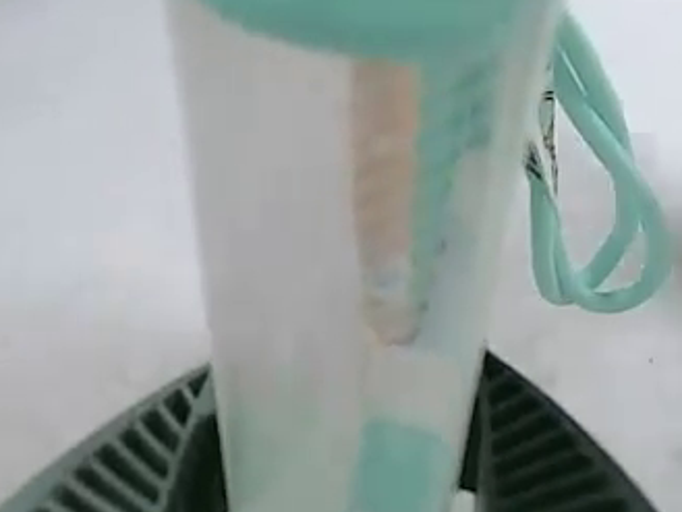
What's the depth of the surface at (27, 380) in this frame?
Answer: Looks like 0.26 meters.
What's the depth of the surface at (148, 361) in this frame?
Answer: Looks like 0.26 meters.
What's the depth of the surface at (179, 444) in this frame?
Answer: Looks like 0.11 meters.
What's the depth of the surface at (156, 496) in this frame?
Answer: Looks like 0.10 meters.
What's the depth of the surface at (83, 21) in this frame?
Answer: Looks like 0.38 meters.
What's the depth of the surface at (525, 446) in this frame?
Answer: Looks like 0.11 meters.
